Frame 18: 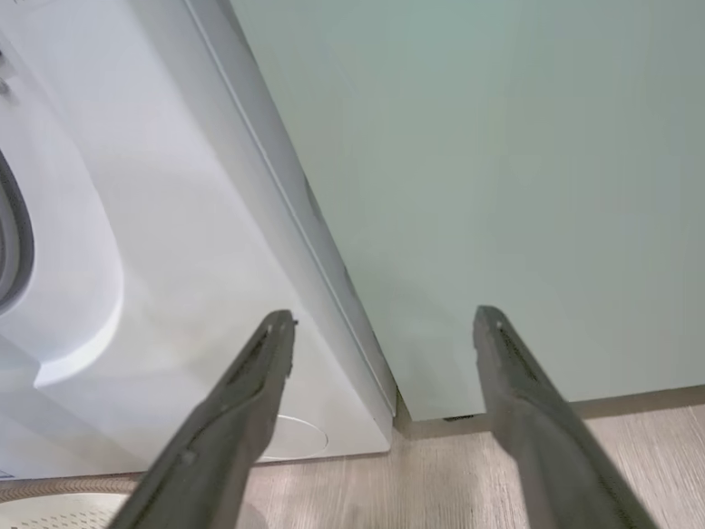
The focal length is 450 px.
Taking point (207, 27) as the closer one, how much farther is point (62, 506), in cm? 24.2 centimeters
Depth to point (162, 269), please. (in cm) 29.4 centimeters
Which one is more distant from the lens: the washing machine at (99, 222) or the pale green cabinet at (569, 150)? The washing machine
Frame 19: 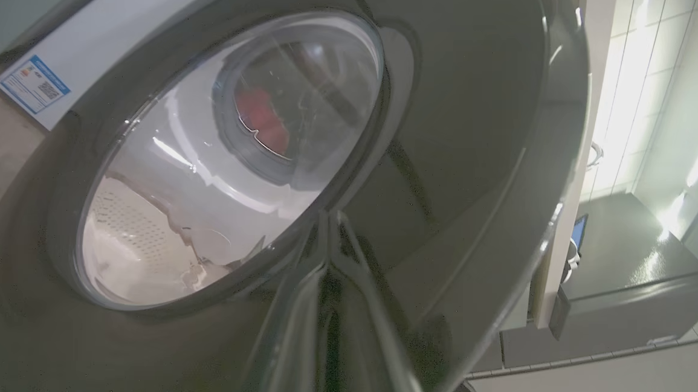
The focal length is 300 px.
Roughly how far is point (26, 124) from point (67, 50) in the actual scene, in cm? 20.6 centimeters
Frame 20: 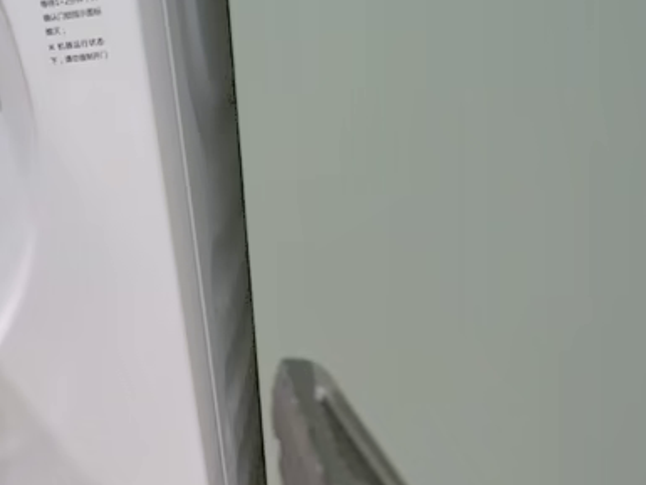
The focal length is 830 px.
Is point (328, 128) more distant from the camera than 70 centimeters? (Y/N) N
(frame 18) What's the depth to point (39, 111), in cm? 23.9 centimeters
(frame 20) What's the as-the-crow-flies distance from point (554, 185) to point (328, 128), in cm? 11.0 centimeters
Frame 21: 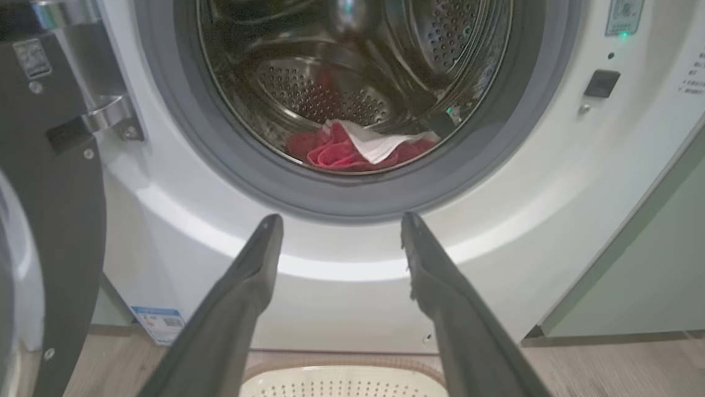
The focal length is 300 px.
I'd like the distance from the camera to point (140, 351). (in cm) 52.8 centimeters
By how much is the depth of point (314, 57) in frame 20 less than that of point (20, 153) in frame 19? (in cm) 7.3 centimeters
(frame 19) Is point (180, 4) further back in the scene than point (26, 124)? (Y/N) N
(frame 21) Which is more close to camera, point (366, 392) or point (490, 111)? Point (490, 111)
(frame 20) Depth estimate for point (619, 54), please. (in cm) 39.9 centimeters
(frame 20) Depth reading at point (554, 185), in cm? 42.9 centimeters
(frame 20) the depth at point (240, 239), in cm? 48.3 centimeters
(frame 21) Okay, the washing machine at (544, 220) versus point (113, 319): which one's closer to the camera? The washing machine at (544, 220)
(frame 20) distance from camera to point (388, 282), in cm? 45.4 centimeters
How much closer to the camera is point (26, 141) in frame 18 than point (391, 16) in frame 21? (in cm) 24.0 centimeters
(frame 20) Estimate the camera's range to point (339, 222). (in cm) 43.5 centimeters
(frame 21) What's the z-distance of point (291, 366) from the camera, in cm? 38.5 centimeters
